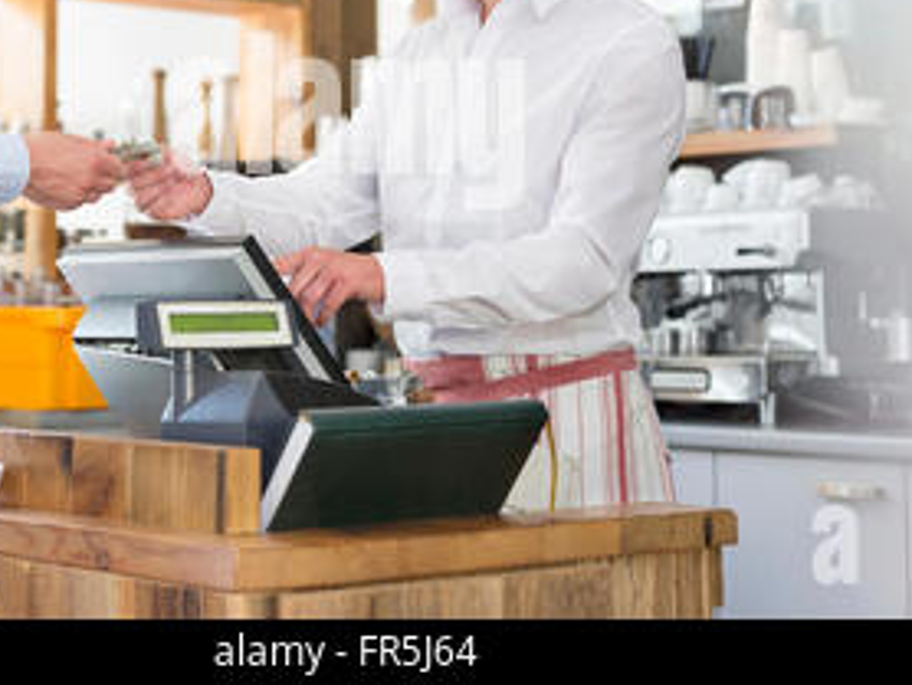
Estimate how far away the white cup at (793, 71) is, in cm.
449.2
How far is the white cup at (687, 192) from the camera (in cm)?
445.9
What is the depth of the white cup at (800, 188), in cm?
419.5
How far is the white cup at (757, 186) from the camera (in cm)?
427.0
